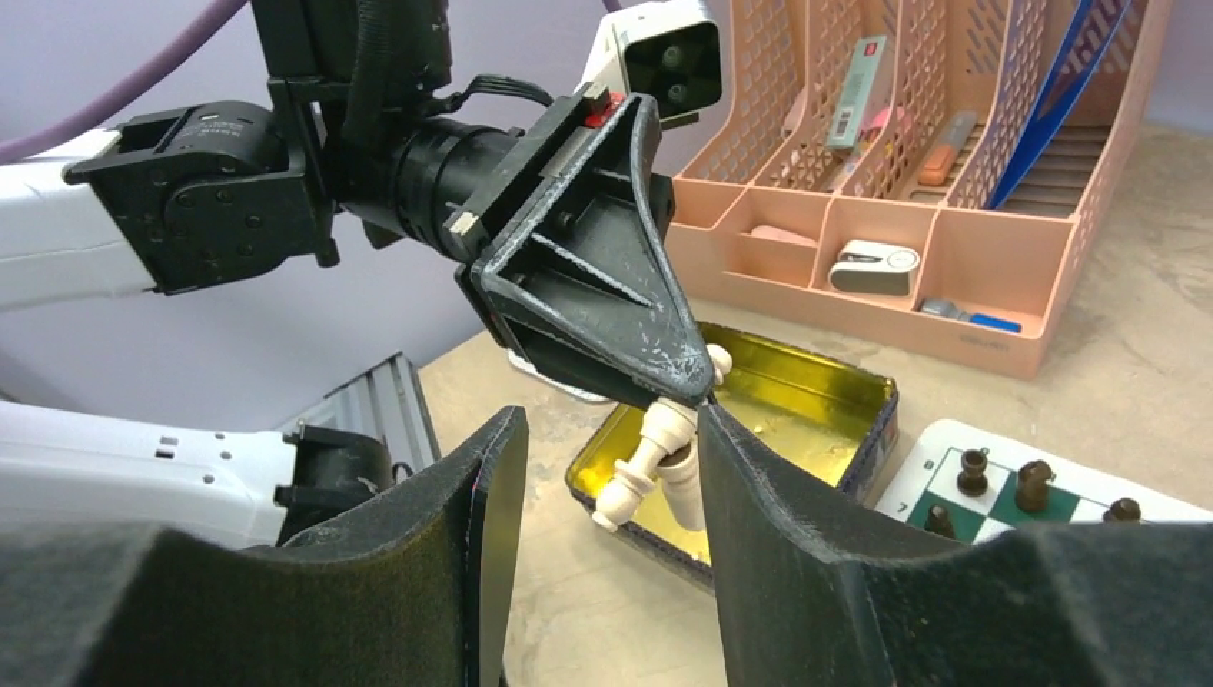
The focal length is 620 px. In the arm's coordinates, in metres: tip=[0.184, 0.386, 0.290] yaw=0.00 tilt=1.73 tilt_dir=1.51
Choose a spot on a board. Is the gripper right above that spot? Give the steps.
Board: at (1084, 490)
Where the gripper would land: below the image
Offset right in the image ≈ 0.194 m
Offset up in the image ≈ 0.114 m
Image right, in the arm's axes = (cos(yaw), sin(yaw)) = (cos(0.00), sin(0.00)) = (1.000, 0.000)
Image up, in the arm's axes = (-sin(yaw), cos(yaw)) = (0.000, 1.000)
Move = offset right × image right + offset up × image up = 0.194 × (1.000, 0.000) + 0.114 × (0.000, 1.000) = (0.194, 0.114) m
Goal = tip + move = (0.184, 0.386) + (0.194, 0.114) = (0.378, 0.500) m
Distance to move = √(0.194² + 0.114²) = 0.225 m
Lined up (within 0.02 m)? 0.225 ≥ 0.02, so no
